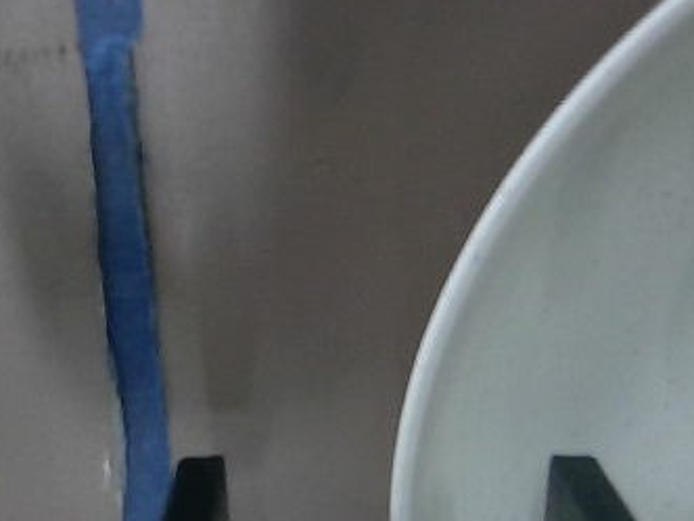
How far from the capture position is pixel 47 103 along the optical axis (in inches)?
6.00

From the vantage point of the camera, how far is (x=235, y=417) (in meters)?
0.176

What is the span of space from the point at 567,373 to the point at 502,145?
0.040 metres

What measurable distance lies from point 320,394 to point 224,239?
0.034 meters

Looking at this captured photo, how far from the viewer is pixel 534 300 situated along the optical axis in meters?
0.158

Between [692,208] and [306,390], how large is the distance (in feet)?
0.237

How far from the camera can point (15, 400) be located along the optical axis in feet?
0.561

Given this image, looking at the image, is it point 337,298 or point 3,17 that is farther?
point 337,298

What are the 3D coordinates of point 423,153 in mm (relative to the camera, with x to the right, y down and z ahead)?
(12, -17, 161)

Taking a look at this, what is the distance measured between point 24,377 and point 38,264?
0.071ft

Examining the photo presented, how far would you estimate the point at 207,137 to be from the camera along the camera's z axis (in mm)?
157

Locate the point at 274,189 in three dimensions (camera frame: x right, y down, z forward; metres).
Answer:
(-0.012, -0.012, 0.161)

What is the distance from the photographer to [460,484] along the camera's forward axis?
0.536 ft

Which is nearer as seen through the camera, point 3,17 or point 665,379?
point 3,17

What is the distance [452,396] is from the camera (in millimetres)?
155

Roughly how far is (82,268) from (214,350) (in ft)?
0.088

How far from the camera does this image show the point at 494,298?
0.503ft

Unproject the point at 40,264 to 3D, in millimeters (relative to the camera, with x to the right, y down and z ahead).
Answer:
(-51, 1, 162)

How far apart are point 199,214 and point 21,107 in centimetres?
3.3

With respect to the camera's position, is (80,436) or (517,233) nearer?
(517,233)

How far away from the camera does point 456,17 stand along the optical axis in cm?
15.3
